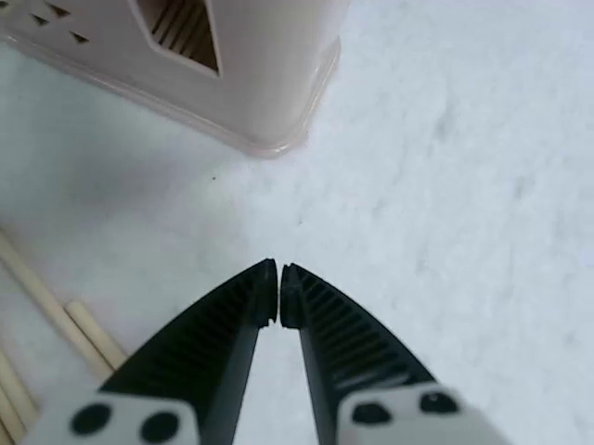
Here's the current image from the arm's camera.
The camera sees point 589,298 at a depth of 8 in.
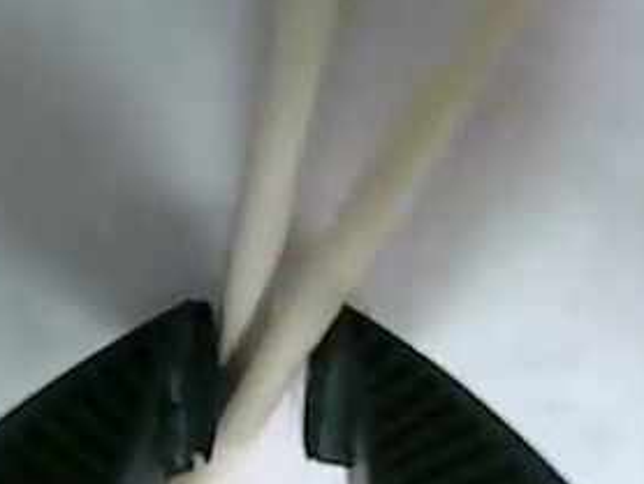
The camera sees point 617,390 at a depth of 6 in.
